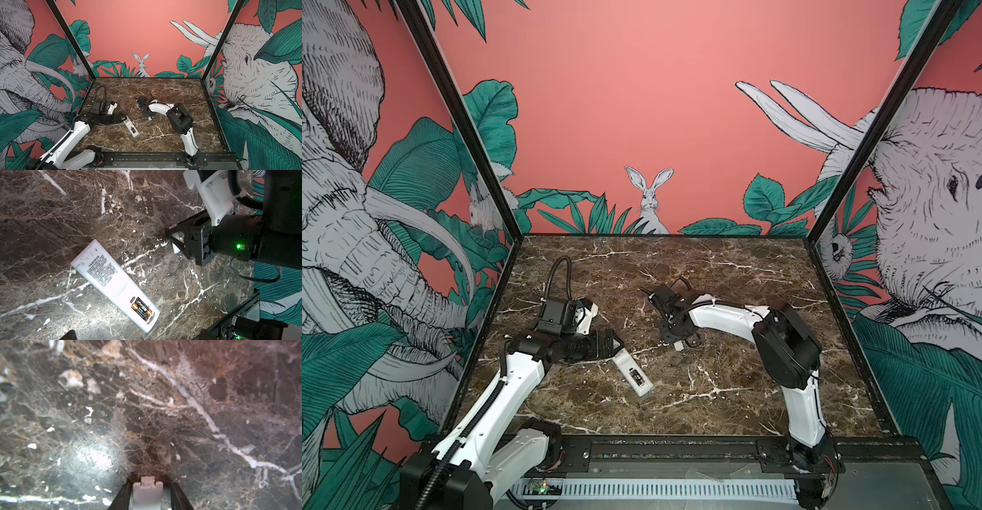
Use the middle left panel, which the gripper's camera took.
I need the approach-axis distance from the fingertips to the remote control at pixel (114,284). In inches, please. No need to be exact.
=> Around 4 in forward.
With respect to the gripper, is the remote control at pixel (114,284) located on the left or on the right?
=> The answer is left.
